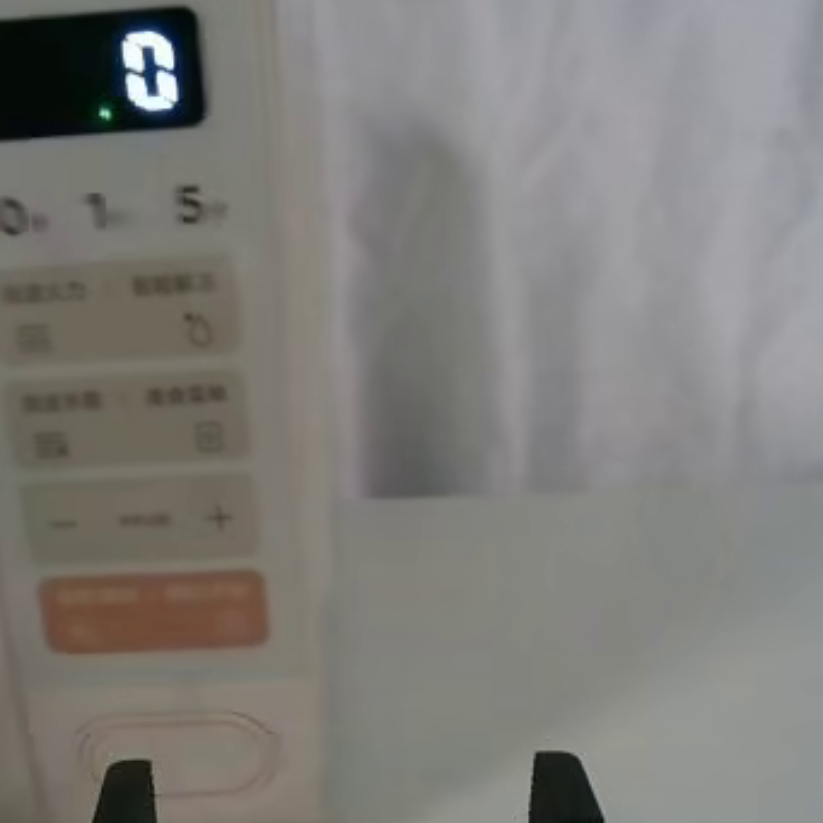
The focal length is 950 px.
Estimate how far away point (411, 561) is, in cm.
45.2
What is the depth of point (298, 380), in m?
0.23
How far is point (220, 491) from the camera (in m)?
0.23
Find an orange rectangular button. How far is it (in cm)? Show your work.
Position in the image: (194, 609)
Endpoints: (45, 617), (267, 608)
Apparent span = √((267 - 45)² + (617 - 608)²) = 222 px
Actual span ≈ 5.8 cm
Depth = focal length × actual span / apparent span = 950 × 5.8 / 222 = 24.8 cm
